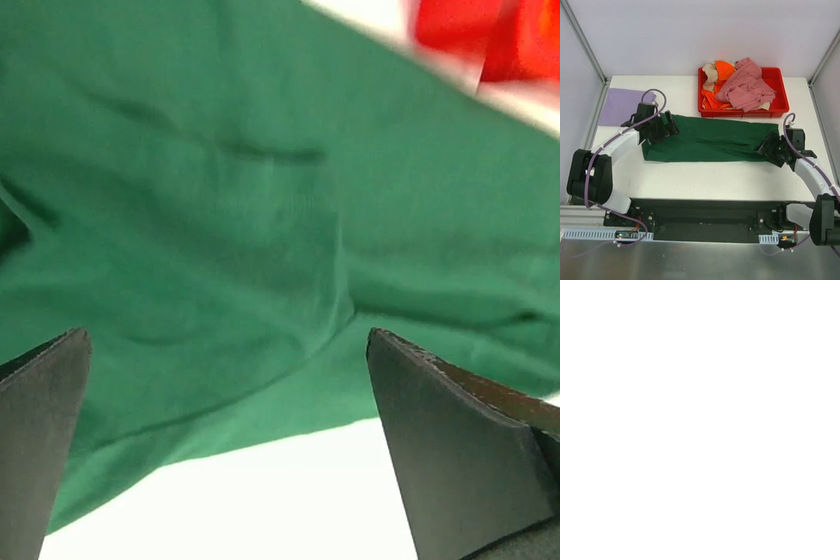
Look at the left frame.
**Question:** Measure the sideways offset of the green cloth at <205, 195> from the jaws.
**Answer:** Seen from the wrist camera, the green cloth at <205, 195> is offset from the fingertips by 1.1cm left.

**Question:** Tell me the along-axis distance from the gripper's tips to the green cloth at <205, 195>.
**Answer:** Depth-wise, along the approach, the green cloth at <205, 195> lies in front of the fingers by 9.0cm.

